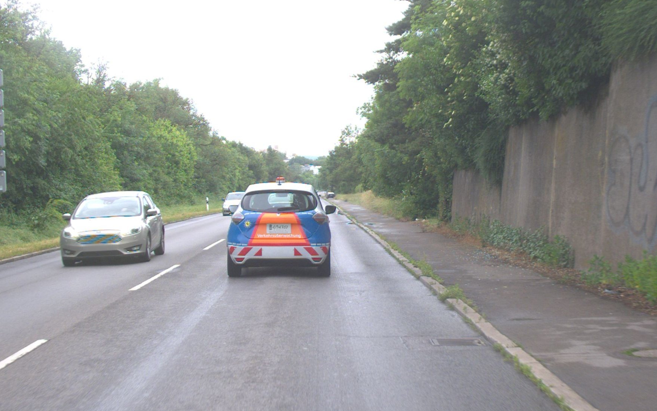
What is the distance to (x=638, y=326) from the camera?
12833 millimetres

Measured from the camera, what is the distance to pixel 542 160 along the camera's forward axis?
78.6 feet

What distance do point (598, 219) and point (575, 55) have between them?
7.72 ft

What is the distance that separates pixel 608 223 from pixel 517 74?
21.1 ft

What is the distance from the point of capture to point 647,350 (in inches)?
438

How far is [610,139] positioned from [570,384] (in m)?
9.38

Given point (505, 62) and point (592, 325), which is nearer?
point (592, 325)

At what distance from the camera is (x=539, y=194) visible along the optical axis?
948 inches

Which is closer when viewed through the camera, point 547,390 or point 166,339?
point 547,390

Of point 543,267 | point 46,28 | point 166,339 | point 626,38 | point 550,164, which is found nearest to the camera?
point 166,339

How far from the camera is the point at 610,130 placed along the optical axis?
1824 centimetres

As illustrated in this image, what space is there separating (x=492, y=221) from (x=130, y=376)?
1972 centimetres

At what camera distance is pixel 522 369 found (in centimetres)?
1036

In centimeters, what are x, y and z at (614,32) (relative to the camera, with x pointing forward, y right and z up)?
(1688, 375, 225)

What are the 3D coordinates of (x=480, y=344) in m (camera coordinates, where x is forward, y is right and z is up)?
(12.43, 1.47, -1.33)

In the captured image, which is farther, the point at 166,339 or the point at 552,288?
the point at 552,288

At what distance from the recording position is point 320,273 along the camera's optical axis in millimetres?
21804

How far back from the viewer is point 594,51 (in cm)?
1792

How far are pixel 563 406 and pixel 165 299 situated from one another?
349 inches

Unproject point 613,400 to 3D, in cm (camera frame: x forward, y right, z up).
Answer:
(878, 194, -132)

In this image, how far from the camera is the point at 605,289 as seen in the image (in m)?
16.5

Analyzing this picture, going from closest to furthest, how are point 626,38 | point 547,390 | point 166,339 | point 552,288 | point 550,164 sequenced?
point 547,390 → point 166,339 → point 626,38 → point 552,288 → point 550,164

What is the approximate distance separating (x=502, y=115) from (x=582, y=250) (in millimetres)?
8930
